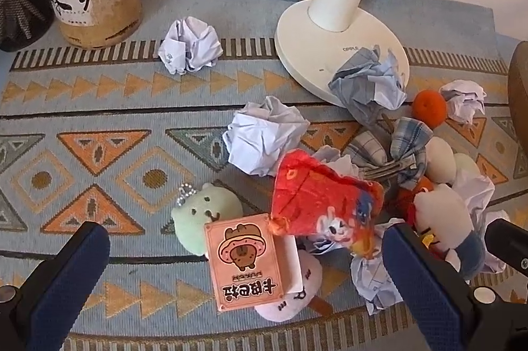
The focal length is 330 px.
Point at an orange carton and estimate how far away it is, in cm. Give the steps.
Location: (242, 254)
Opposite edges: (210, 268), (277, 256)
Size in the image = sqrt((277 - 210)^2 + (268 - 256)^2) = 68 px
Real size: about 4.0 cm
Distance = focal length * real size / size in the image = 330 * 4.0 / 68 = 19.4 cm
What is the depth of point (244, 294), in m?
0.17
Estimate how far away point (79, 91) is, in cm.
28.3
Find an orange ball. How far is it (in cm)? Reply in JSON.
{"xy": [428, 105], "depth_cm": 29.5}
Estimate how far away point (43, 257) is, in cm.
20.5
